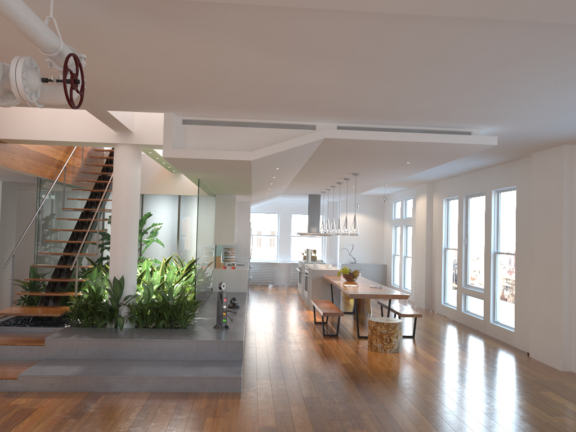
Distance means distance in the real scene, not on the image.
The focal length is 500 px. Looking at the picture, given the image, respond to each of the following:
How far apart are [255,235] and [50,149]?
804cm

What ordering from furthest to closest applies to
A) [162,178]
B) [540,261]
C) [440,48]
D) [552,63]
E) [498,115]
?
[162,178] > [540,261] > [498,115] > [552,63] > [440,48]

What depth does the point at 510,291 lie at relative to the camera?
7.54 meters

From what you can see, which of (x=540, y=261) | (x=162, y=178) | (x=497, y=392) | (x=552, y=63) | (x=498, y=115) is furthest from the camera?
(x=162, y=178)

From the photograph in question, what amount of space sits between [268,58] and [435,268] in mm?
8109

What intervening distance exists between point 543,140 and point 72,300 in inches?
232

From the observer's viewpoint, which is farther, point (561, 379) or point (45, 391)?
point (561, 379)

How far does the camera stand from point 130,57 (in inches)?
133

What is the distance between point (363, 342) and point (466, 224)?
3.36 metres

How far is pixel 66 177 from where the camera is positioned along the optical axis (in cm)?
817

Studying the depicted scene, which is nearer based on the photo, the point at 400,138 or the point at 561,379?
the point at 400,138

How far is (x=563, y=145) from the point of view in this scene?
6025mm

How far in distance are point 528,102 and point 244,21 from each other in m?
2.69

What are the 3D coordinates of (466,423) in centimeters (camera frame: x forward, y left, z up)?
(417, -149, -174)

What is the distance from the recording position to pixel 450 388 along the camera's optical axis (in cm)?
512

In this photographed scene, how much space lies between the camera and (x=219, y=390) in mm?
4806

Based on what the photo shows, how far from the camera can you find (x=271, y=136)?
203 inches

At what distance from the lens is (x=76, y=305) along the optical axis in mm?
5909

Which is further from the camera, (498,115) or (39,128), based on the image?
(39,128)

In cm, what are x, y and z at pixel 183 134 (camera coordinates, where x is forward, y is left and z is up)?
(508, 107, 83)

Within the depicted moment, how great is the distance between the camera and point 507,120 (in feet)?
16.0

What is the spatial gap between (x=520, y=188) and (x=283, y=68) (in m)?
5.06

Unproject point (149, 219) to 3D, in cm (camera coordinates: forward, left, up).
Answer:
(1030, 286, -8)
